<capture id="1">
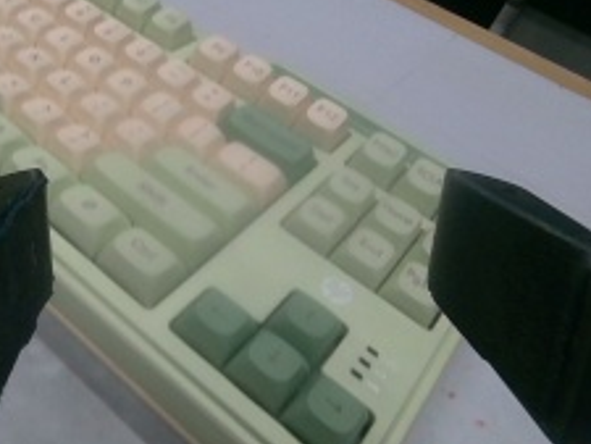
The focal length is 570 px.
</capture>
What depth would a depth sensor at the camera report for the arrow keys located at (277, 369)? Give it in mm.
About 153 mm from the camera.
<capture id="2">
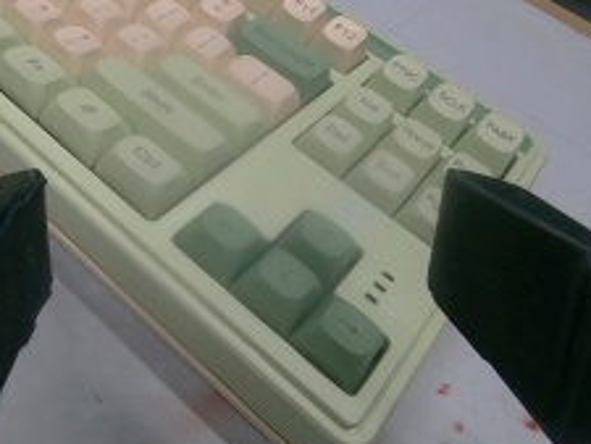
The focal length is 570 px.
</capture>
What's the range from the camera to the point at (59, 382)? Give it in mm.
Estimated at 133 mm.
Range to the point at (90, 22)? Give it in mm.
It's roughly 179 mm from the lens.
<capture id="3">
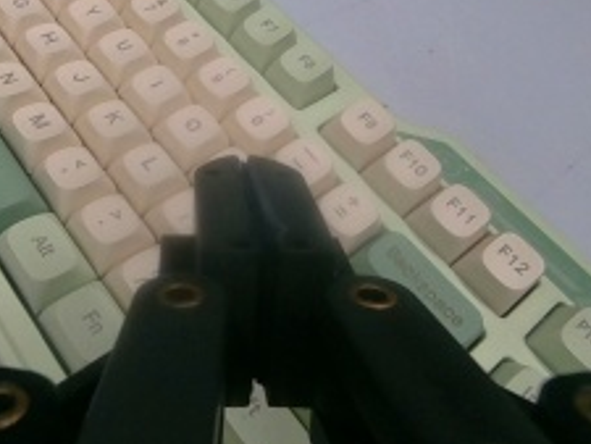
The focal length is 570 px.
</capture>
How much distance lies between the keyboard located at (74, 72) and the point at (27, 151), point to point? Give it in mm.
approx 32 mm
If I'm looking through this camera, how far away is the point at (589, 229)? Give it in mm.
246 mm.
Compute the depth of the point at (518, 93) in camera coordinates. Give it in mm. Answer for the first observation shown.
I'd say 401 mm.
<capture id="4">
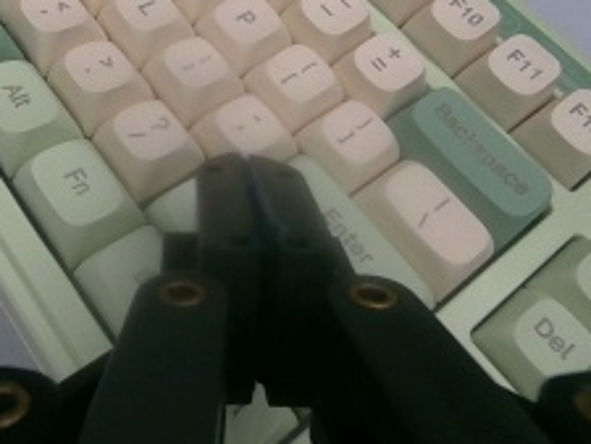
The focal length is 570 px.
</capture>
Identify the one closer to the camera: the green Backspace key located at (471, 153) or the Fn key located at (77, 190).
That's the Fn key.
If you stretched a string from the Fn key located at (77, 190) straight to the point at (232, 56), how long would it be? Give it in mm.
About 50 mm, straight-line.
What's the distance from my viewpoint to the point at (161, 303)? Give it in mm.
It's 67 mm away.
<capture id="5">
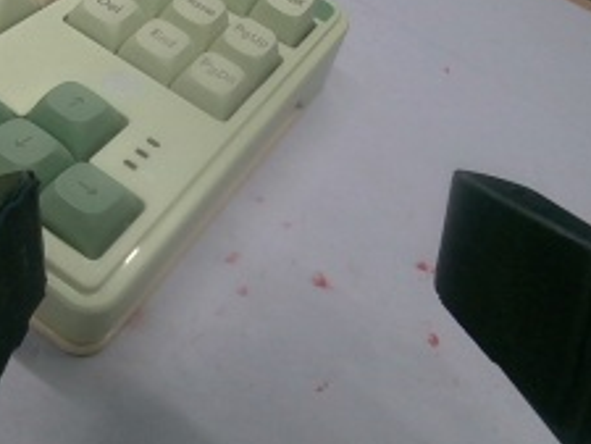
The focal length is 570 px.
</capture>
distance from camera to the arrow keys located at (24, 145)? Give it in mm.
Approximately 120 mm.
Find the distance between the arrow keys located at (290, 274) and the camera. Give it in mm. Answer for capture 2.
Maybe 144 mm.
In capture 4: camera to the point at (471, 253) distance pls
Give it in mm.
121 mm.
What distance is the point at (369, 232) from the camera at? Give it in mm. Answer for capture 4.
117 mm, roughly.
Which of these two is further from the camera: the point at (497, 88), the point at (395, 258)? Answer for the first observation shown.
The farther one is the point at (497, 88).
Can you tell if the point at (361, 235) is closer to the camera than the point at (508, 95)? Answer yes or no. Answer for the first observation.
Yes.
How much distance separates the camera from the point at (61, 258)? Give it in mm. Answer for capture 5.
I'd say 117 mm.
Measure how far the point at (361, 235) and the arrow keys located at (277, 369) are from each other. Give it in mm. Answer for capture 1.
I'd say 62 mm.
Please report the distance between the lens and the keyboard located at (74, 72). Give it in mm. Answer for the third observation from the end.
Its depth is about 164 mm.
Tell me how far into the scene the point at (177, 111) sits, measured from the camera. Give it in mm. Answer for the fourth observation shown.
Looks like 120 mm.
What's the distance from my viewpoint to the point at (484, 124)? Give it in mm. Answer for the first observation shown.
Roughly 355 mm from the viewpoint.
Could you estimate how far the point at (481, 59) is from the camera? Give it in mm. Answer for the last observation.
The point at (481, 59) sits about 303 mm away.
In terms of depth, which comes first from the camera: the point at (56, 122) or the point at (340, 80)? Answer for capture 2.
The point at (56, 122) is nearer the lens.
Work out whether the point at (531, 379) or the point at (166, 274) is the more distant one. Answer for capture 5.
The point at (166, 274) is further.
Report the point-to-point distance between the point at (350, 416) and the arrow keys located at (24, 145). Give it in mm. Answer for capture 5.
Approximately 104 mm.
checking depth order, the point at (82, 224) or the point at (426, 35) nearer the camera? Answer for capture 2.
The point at (82, 224) is nearer.
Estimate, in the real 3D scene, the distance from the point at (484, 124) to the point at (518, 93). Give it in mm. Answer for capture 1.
I'd say 64 mm.
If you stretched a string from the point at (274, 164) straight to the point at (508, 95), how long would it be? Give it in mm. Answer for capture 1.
Estimated: 237 mm.
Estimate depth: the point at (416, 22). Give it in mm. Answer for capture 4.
That's 147 mm.
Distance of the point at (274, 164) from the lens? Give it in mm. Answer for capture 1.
About 212 mm.
